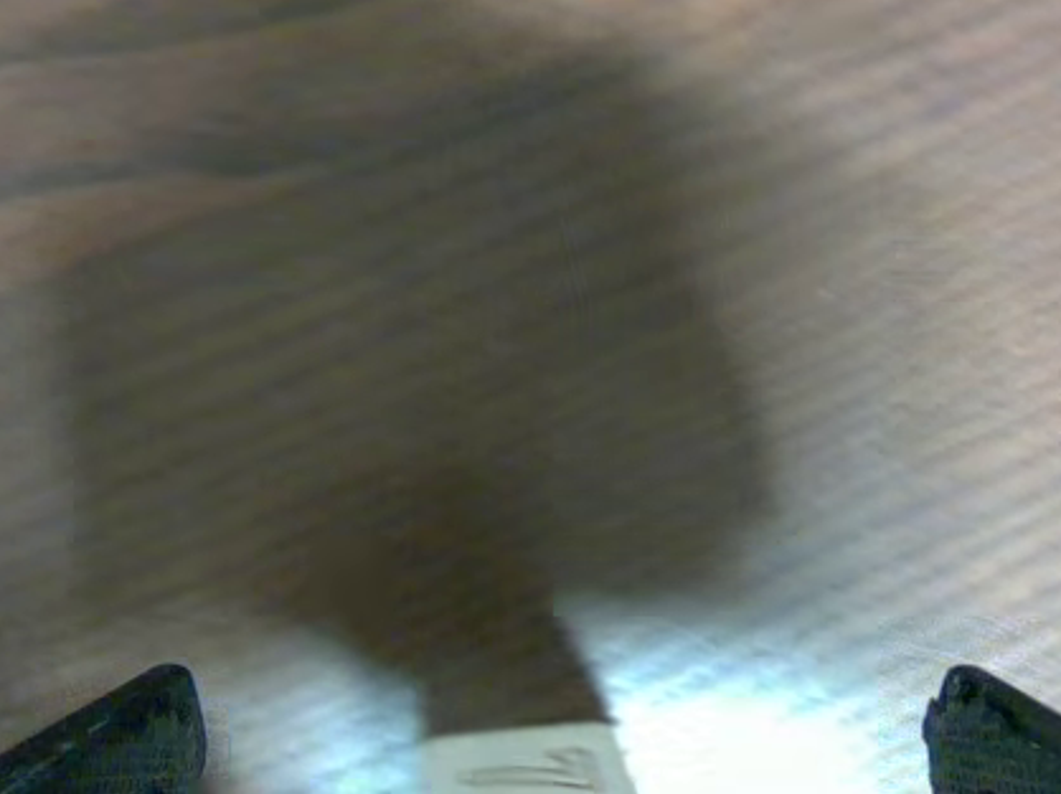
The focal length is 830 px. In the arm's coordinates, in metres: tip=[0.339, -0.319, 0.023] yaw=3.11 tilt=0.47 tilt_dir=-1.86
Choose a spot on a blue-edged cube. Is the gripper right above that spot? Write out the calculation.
Blue-edged cube: at (531, 792)
Going straight down, the gripper lands at: (528, 648)
Error right in the image ~ -0.001 m
Error up in the image ~ -0.015 m
Image right, in the arm's axes = (cos(yaw), sin(yaw)) = (cos(3.11), sin(3.11)) = (-1.000, 0.032)
Image up, in the arm's axes = (-sin(yaw), cos(yaw)) = (-0.032, -1.000)
Move = error right * image right + error up * image up = -0.001 * (-1.000, 0.032) + (-0.015) * (-0.032, -1.000) = (0.001, 0.015) m
New position = tip + move = (0.339, -0.319) + (0.001, 0.015) = (0.340, -0.304) m
Distance to move = sqrt(0.001**2 + 0.015**2) = 0.015 m
Lined up (within 0.02 m)? 0.015 < 0.02, so yes
